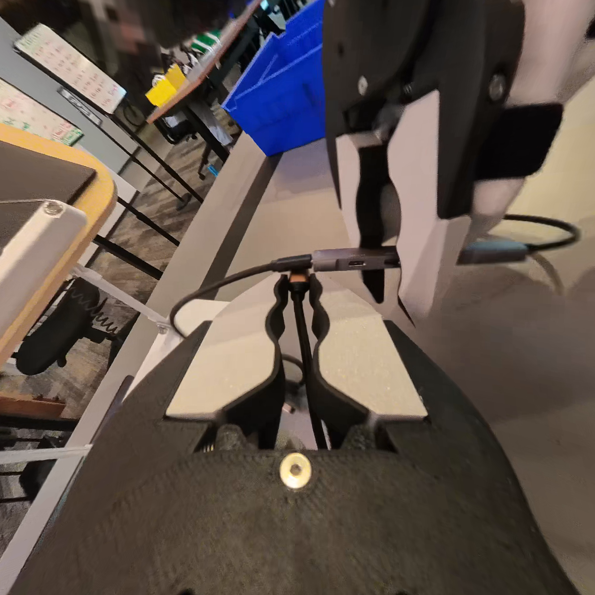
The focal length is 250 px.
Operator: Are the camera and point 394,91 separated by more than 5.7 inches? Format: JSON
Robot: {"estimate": false}
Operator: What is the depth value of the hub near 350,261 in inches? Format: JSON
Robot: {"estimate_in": 5.3}
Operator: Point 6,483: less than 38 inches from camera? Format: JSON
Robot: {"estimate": false}
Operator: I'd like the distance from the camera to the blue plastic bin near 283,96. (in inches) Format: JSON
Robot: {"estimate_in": 13.5}
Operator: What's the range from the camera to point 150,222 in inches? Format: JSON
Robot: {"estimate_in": 53.2}
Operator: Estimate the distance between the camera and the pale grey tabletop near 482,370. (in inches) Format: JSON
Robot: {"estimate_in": 6.1}
